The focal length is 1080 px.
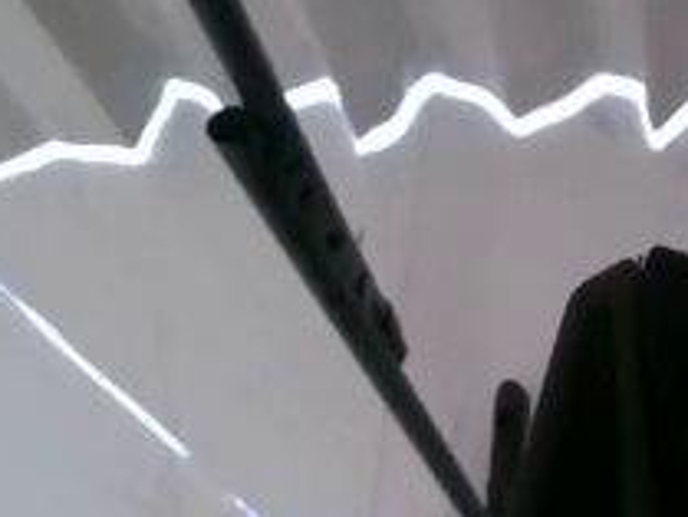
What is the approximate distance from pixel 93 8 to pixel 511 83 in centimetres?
51.4

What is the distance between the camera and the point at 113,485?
1.320 meters

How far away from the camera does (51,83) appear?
58.80 inches

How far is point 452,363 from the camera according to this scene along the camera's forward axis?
126.9cm

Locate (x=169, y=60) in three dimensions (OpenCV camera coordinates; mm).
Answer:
(-215, -255, 1478)

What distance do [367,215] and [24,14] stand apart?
0.466m

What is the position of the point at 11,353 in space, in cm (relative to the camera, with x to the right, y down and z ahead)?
(-40.5, 12.2, 144.5)

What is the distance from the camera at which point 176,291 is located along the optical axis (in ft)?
4.672

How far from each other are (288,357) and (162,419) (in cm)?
16.5

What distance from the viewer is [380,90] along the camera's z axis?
1.433 metres

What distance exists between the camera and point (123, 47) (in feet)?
4.765

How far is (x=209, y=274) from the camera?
56.00 inches

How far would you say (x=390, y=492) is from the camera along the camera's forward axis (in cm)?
121.4

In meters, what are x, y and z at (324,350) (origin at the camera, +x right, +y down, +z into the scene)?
(-0.018, 0.112, 1.325)

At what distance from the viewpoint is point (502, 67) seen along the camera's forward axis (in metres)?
1.360
